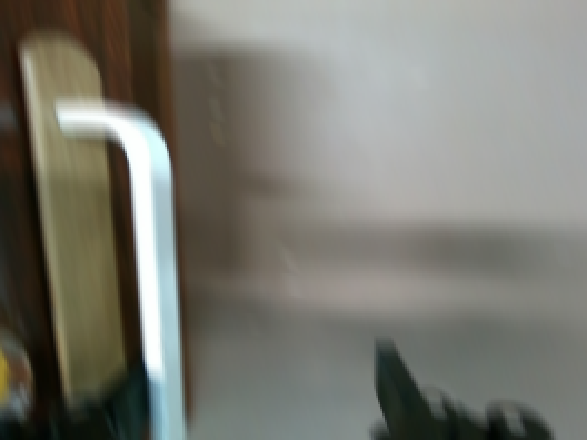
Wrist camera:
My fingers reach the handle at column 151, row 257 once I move 38 mm left, 54 mm up and 40 mm back.
